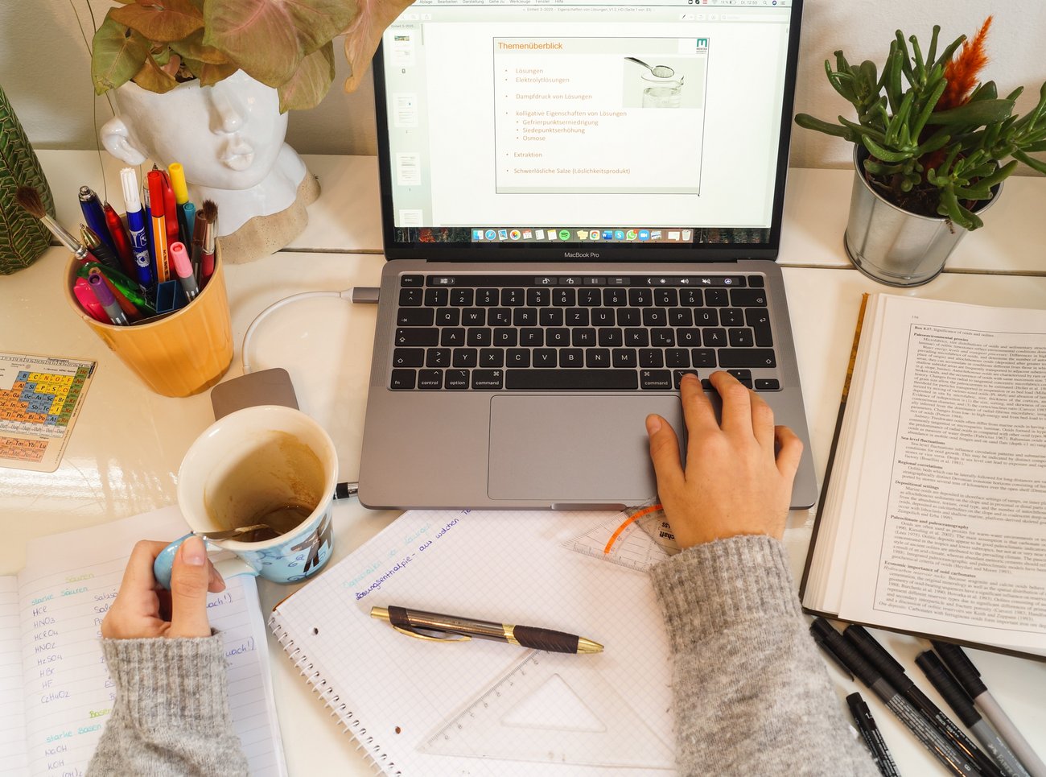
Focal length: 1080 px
1. please estimate depth for the coffee mug
Use meters.
0.674 meters
2. Is the breadth of the coffee mug smaller than 0.061 meters?
Nope
3. At what distance from the camera does the ballpoint pen at 481,630 appear, in meters?
0.635 meters
4. Given the laptop keyboard and the clear plastic ruler at 553,720, return the one farther from the camera.
The laptop keyboard
